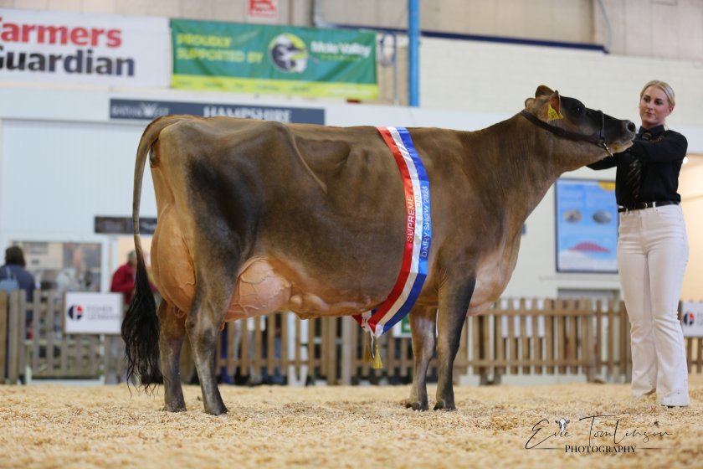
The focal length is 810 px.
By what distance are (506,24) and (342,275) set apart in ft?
40.0

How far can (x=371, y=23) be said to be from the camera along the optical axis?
14930 millimetres

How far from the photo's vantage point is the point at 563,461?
277 centimetres

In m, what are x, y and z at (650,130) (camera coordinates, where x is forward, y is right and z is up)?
(5.25, 1.93, 0.67)

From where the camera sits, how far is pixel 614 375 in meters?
10.6

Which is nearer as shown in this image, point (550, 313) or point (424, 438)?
point (424, 438)

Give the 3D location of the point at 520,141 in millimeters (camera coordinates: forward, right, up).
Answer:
(5156, 1070, 592)

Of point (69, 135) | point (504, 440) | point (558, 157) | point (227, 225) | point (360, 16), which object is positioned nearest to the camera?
point (504, 440)

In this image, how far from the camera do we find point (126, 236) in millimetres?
12469

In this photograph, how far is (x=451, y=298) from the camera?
471 cm

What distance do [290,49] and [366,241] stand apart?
25.9 ft

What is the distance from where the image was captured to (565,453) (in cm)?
296

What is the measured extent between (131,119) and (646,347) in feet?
29.3

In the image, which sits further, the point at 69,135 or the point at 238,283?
the point at 69,135

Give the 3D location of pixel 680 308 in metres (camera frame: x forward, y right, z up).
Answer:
(10.24, 4.15, -0.93)

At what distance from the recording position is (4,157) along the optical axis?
11945 mm

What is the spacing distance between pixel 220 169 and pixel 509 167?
1.85 metres

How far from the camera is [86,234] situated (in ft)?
40.3

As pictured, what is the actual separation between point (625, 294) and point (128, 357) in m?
3.19

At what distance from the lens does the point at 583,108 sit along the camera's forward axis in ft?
16.9

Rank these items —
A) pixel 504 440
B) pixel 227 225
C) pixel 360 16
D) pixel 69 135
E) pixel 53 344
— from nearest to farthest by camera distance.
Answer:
pixel 504 440 < pixel 227 225 < pixel 53 344 < pixel 69 135 < pixel 360 16

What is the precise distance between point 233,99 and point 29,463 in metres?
9.67

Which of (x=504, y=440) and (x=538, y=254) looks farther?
(x=538, y=254)
